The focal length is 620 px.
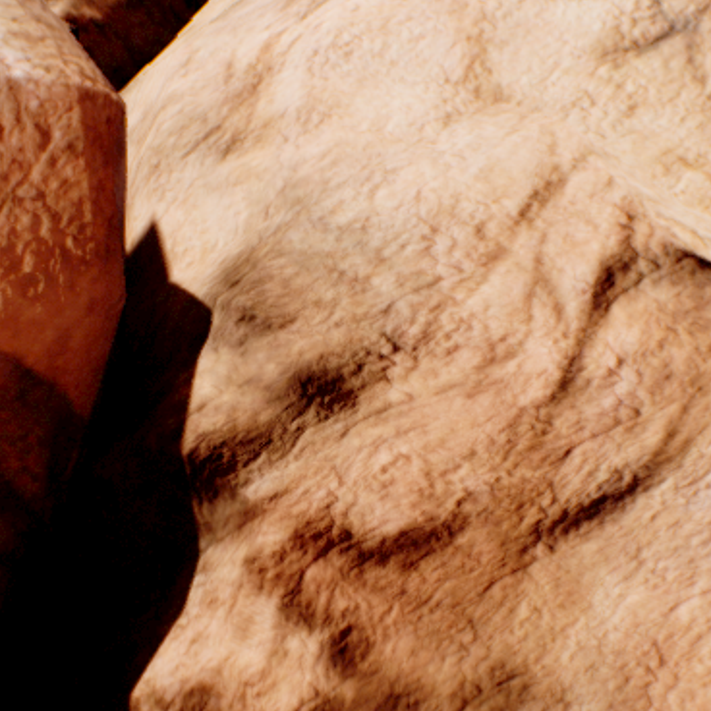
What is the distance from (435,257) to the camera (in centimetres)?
412

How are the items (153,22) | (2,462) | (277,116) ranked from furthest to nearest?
(153,22) → (277,116) → (2,462)

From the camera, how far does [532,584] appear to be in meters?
3.42

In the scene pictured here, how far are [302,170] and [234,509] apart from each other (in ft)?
8.22

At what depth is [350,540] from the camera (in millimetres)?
3371

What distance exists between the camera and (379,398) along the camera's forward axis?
12.0ft

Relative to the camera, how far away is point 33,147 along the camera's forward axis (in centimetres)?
326

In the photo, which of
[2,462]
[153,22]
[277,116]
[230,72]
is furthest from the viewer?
[153,22]

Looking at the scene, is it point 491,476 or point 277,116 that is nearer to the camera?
point 491,476

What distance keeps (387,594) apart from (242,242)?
2692 millimetres

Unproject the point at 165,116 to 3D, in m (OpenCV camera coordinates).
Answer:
(-1.61, -1.95, 5.34)

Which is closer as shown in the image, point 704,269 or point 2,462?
point 2,462

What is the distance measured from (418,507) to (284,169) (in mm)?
2679

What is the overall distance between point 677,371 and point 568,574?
1.33 m

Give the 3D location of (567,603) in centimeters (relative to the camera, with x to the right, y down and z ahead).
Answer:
(116, 139, 337)

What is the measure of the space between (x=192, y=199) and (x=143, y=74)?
101 inches

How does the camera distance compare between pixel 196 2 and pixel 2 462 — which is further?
pixel 196 2

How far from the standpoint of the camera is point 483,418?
12.0 ft

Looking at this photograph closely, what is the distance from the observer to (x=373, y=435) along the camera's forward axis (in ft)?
11.8

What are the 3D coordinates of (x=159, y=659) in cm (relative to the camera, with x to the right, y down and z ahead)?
(-120, 187, 349)

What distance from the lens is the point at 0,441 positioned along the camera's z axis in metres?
3.12

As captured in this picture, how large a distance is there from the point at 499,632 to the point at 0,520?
2.85 metres

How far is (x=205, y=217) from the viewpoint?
191 inches
